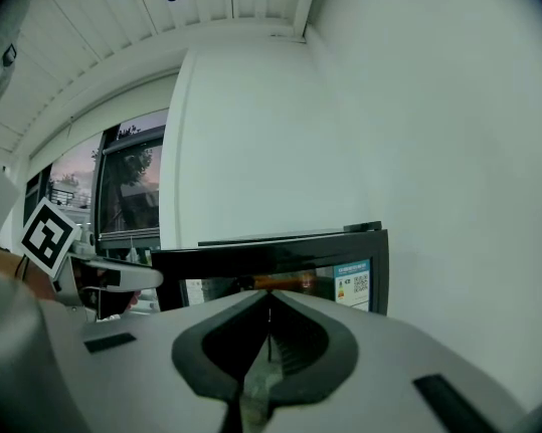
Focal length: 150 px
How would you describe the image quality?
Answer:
Wide-angle distortion, slightly soft, with a greenish tint.
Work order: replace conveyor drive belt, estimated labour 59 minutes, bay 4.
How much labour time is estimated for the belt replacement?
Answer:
The estimated labour time is 59 minutes.
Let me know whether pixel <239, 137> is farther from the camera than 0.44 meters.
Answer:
Yes.
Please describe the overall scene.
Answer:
A gripper with dark, pointed fingertips faces a black-framed appliance or screen against plain pale walls. On the left there is a black and white square marker in front of a window, with a tree and a pinkish sky outside. A white ceiling with panel lines or beams runs across the upper left.
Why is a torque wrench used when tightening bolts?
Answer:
It lets you tighten a bolt to a set torque so that it is neither too loose nor too tight.
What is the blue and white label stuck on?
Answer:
It is on the right side of the dark glossy panel inside the black frame.
